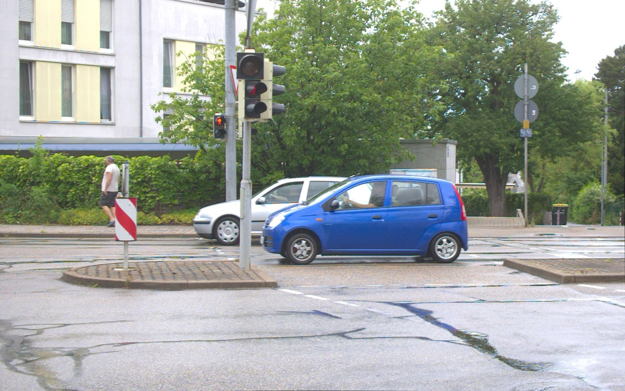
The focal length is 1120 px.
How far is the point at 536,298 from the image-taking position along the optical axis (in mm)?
13951

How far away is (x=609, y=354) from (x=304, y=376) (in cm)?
301

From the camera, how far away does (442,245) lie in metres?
18.2

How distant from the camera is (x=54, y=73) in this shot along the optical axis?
4193 centimetres

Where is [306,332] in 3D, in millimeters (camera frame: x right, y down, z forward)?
(-44, 1394, 11106)

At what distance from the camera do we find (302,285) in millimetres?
15244

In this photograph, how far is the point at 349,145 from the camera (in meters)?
28.0

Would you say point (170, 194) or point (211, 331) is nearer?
point (211, 331)

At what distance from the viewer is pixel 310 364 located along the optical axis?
9.26 m

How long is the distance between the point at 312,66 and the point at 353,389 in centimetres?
2076

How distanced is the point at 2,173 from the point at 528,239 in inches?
625

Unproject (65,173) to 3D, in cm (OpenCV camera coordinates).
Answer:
(-676, -48, 3079)

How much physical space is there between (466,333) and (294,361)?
2362mm

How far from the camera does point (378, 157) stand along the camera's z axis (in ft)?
93.7

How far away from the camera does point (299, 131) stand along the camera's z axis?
89.1 feet

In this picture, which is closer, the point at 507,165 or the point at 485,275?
the point at 485,275

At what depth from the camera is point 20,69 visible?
1603 inches

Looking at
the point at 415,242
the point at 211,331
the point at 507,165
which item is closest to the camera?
the point at 211,331

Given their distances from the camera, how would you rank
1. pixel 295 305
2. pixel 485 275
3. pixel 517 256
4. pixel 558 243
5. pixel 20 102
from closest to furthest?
pixel 295 305
pixel 485 275
pixel 517 256
pixel 558 243
pixel 20 102

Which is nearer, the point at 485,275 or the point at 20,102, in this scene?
the point at 485,275

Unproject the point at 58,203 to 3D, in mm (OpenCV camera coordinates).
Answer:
(-6859, 319, 30392)

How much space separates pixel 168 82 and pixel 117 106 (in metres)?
2.83

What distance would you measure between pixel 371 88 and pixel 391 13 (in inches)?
93.1
